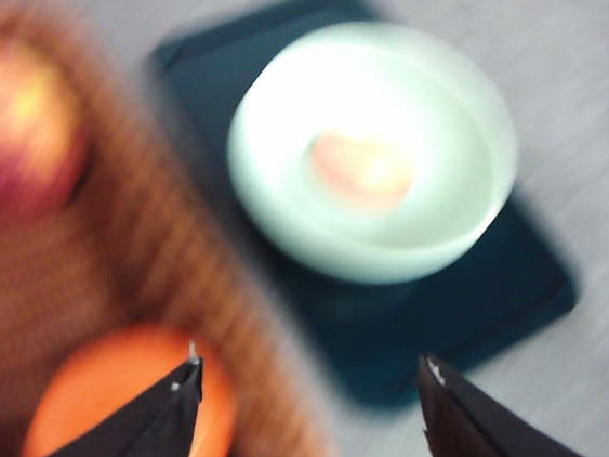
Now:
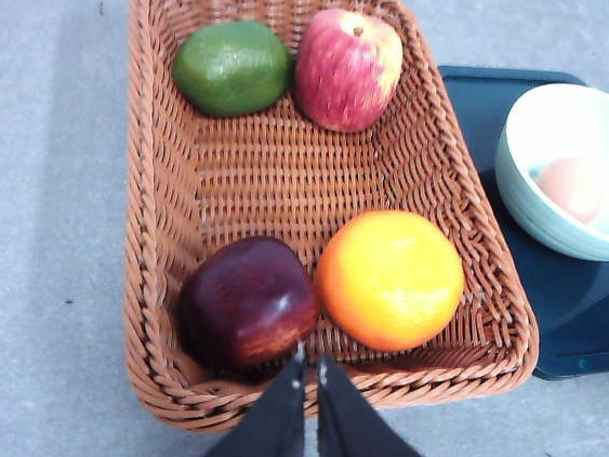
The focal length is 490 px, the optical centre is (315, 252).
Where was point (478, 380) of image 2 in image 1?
out of view
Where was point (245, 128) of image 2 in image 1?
out of view
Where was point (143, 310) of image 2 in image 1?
out of view
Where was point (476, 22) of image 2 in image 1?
out of view
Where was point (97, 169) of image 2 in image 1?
out of view
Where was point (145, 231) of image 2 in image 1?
out of view
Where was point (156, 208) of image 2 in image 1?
out of view
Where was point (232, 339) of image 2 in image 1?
out of view
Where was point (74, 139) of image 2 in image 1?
out of view
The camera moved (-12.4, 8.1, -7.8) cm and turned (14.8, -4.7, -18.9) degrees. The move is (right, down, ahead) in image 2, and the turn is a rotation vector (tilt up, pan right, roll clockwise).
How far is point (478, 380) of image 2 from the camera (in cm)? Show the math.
Match in image 1: out of view, so can't triangulate
Depth by eye ≈ 22.9 cm
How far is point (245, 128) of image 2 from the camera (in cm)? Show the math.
Match in image 1: out of view, so can't triangulate
Depth by eye ≈ 34.8 cm
